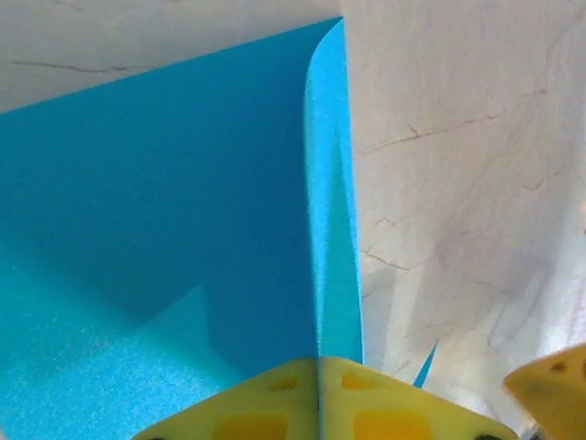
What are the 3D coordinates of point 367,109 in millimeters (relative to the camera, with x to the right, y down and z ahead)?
(20, -30, 130)

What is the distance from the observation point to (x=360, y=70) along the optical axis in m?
0.123

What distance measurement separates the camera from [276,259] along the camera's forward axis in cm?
12.4

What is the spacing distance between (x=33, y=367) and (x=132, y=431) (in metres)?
0.032

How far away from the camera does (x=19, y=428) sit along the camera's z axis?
94mm

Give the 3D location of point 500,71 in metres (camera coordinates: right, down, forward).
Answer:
(0.077, -0.055, 0.175)

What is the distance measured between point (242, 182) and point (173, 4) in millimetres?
39

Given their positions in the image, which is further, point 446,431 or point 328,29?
point 328,29

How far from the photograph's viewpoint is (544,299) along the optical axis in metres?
0.326

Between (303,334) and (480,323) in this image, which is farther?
(480,323)

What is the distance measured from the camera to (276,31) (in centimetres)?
10.2

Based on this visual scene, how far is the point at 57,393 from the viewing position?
97mm

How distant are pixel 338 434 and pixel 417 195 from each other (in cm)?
11.1

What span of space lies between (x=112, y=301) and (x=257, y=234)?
35 mm

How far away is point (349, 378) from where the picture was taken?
0.082 m

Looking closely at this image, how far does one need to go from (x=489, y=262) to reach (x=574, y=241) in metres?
0.144

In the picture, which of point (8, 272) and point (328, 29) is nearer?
point (8, 272)

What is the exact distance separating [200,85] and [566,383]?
16.6cm

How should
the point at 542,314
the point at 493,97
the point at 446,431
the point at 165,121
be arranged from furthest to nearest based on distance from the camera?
1. the point at 542,314
2. the point at 493,97
3. the point at 165,121
4. the point at 446,431

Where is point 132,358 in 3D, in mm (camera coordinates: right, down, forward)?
(-34, 29, 105)

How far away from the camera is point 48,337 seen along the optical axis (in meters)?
0.091

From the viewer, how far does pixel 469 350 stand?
0.834 ft

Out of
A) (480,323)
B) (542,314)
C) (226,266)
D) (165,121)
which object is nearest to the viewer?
(165,121)
